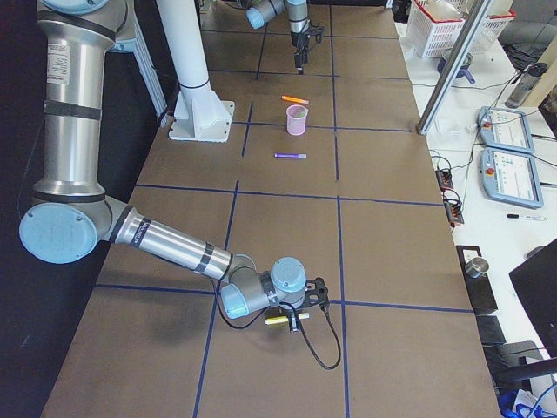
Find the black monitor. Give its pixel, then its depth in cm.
(534, 280), 91.0 cm
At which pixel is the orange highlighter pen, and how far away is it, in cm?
(302, 101), 157.2 cm
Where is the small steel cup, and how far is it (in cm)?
(476, 266), 108.3 cm
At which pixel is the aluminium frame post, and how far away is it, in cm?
(474, 14), 102.8 cm
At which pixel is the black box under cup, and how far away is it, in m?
(479, 290), 1.067 m
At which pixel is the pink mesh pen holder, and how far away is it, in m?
(296, 117), 1.387 m
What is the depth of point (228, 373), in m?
0.89
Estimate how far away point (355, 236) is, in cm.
114.6
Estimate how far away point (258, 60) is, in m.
1.77
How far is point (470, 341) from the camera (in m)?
0.94
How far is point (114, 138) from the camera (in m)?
1.26
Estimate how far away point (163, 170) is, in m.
1.32
